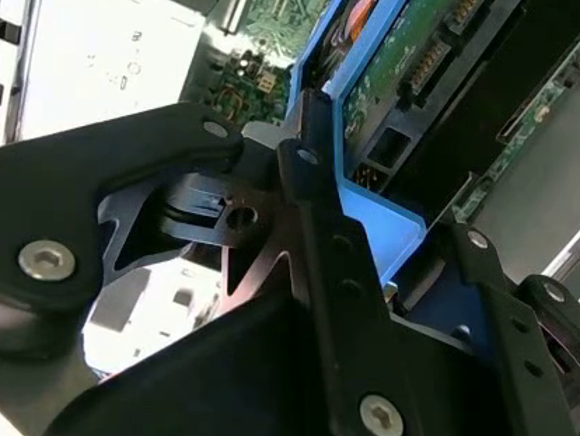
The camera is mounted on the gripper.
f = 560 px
The spot at pixel [48, 121] is how far from the camera? Reply in plain English.
=> The spot at pixel [48, 121] has a depth from the camera of 30.5 centimetres.
From where the camera sits, does the spot at pixel [159, 421] lie nearer than the spot at pixel [409, 331]? Return a boolean.
=> true
How far away does the spot at pixel [457, 117] sit from the point where this was shot? Reply in plain English.
=> In camera coordinates, the spot at pixel [457, 117] has a depth of 12.2 centimetres.
Depth estimate for the spot at pixel [349, 132], please. Reply in plain English.
=> The depth of the spot at pixel [349, 132] is 14.2 centimetres.
The spot at pixel [119, 171] is how far from the camera? Reply in plain English.
=> The image puts the spot at pixel [119, 171] at a depth of 8.8 centimetres.
The spot at pixel [191, 382] is how far from the camera? Reply in plain English.
=> The spot at pixel [191, 382] appears at a camera distance of 6.8 centimetres.
Estimate the real-world distance between the spot at pixel [48, 121] and the spot at pixel [159, 421]. Reply in plain English.
=> In the real scene, the spot at pixel [48, 121] and the spot at pixel [159, 421] are separated by 27.9 centimetres, point to point.
